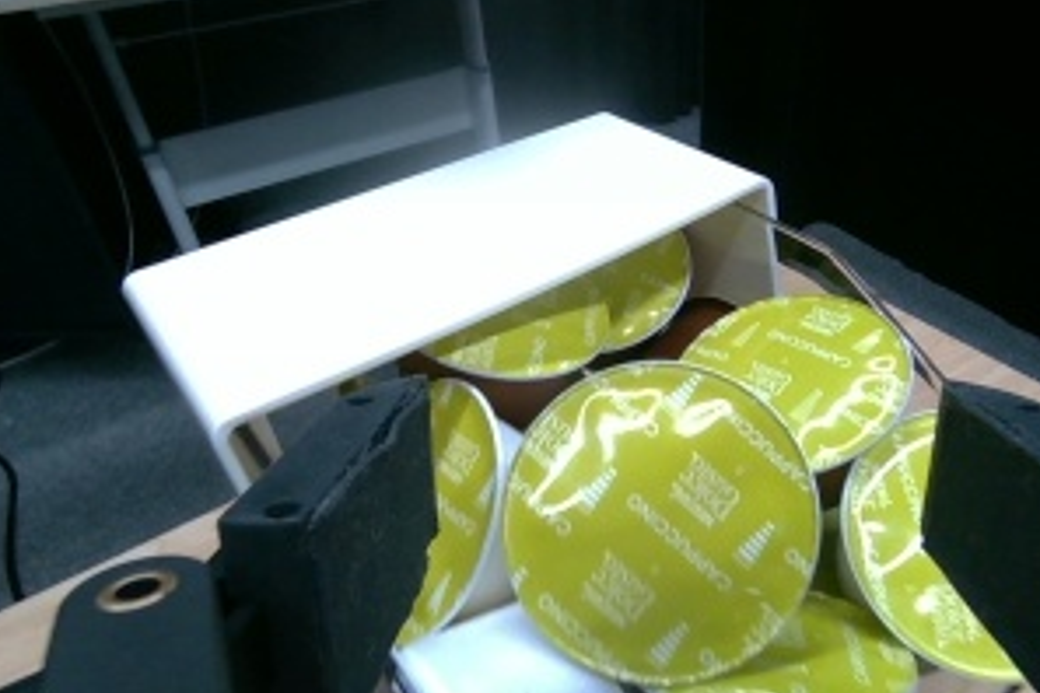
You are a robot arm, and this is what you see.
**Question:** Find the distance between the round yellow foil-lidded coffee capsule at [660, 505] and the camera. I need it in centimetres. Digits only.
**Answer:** 12.6

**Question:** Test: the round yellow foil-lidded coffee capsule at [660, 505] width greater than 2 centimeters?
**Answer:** yes

